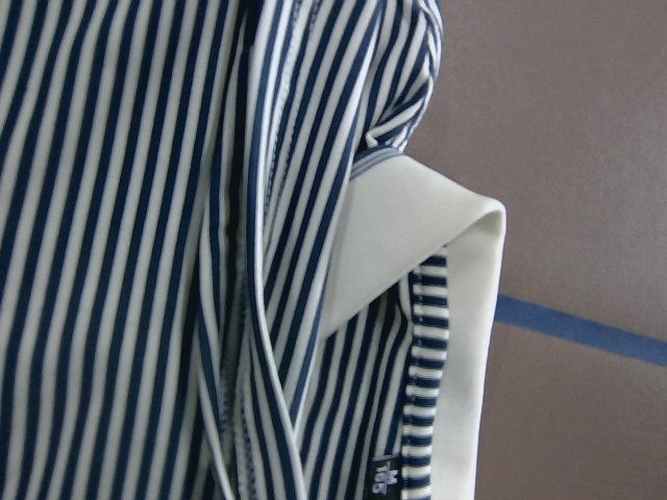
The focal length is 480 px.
How far away from the viewer does pixel (330,190) sit?
Approximately 5.6 in.
Pixel (153,208) is less than 7 in from camera, true? Answer yes or no.
Yes.
Please tell me the depth of pixel (35,21) as seen from the camera.
Approximately 5.2 in.
